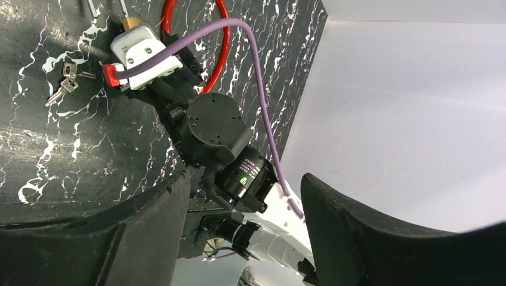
Prompt: The thin key at (x=60, y=93): nearer than 200 mm to the end effector's fingertips? Yes or no?
Response: No

